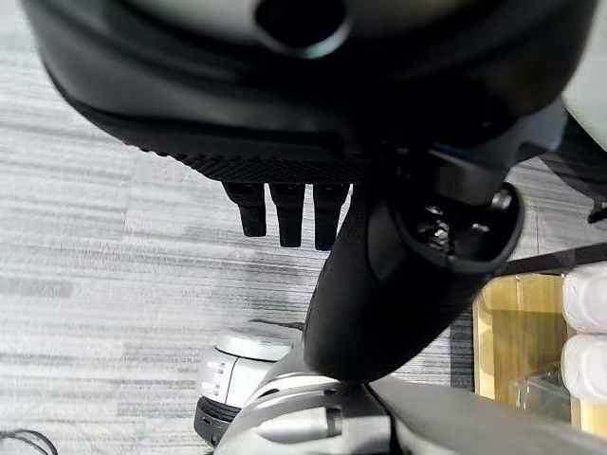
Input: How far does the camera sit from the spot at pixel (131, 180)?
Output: 511 millimeters
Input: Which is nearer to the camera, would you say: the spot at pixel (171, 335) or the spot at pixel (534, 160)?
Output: the spot at pixel (171, 335)
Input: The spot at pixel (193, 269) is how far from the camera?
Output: 515 millimeters
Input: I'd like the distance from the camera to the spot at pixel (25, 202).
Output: 472 millimeters
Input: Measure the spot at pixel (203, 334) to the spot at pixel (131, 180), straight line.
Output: 301 millimeters
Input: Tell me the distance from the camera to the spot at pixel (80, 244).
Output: 483 millimeters
